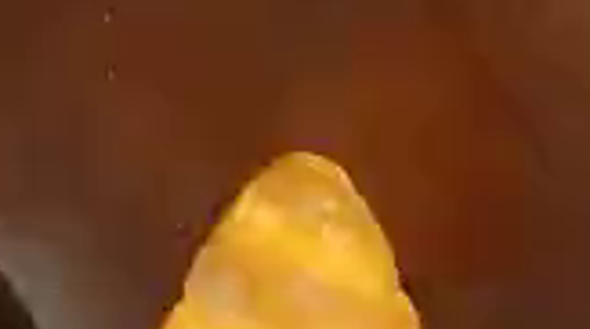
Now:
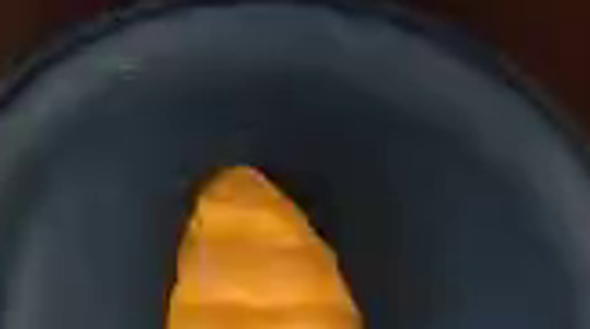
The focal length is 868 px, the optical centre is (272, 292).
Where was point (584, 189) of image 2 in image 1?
out of view
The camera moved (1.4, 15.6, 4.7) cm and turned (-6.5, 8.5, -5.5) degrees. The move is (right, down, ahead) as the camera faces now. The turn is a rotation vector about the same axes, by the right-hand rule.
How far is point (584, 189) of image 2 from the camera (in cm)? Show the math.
Same point in image 1: out of view, so can't triangulate
Estimated depth ≈ 26.5 cm
